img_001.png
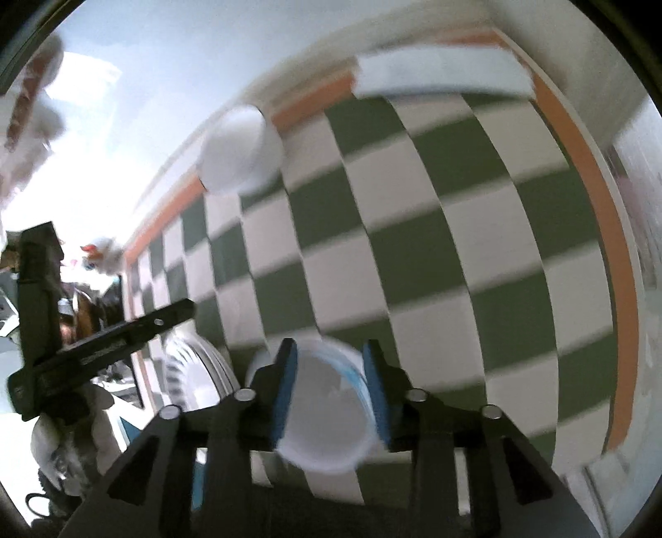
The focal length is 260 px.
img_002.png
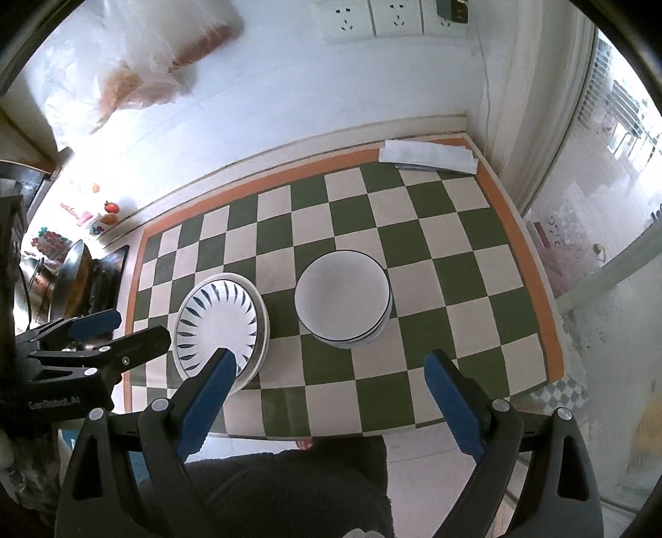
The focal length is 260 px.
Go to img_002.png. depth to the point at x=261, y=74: 33.1 cm
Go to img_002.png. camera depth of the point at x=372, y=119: 45.9 cm
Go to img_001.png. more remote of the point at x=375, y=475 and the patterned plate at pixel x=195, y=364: the patterned plate at pixel x=195, y=364
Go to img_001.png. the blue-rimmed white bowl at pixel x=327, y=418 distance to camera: 24.6 cm
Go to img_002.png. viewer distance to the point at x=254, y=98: 37.7 cm
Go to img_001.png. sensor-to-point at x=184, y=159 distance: 33.8 cm
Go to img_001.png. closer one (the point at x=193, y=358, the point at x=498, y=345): the point at x=498, y=345
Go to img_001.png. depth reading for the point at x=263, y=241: 28.6 cm
